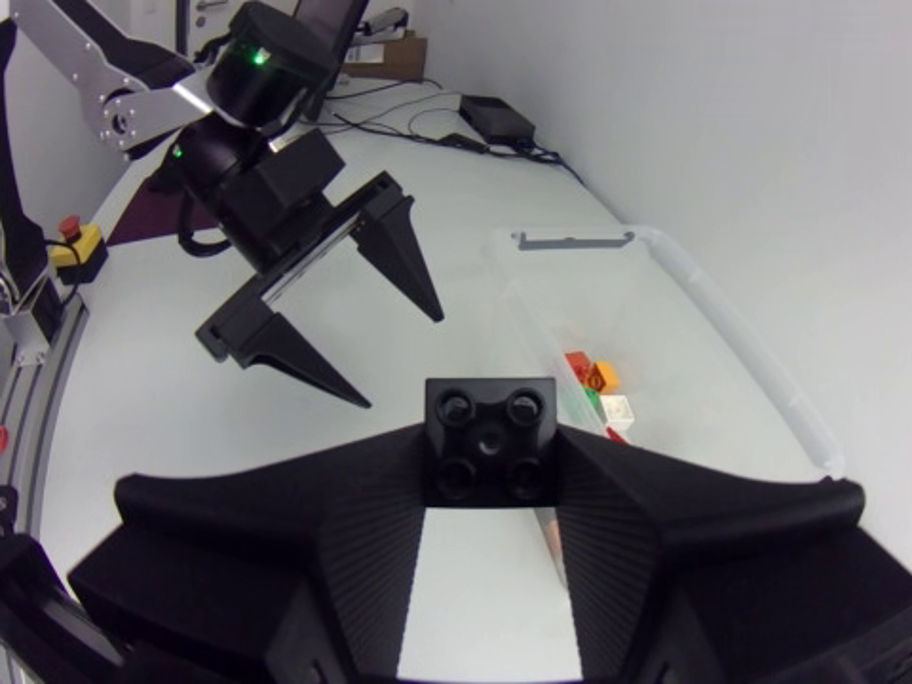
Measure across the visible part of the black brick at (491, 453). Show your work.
Real span ≈ 3.0 cm
Endpoints: (490, 379), (492, 507)
Apparent span = √((492 − 490)² + (507 − 379)²) = 128 px
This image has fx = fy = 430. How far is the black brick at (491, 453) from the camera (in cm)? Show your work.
Distance from the camera = focal length × real span / apparent span = 430 × 3.0 / 128 = 10.1 cm
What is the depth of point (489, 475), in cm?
9.3
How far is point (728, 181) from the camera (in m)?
0.547
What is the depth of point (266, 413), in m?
0.362
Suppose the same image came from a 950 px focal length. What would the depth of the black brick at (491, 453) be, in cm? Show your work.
Distance from the camera = focal length × real span / apparent span = 950 × 3.0 / 128 = 22.3 cm
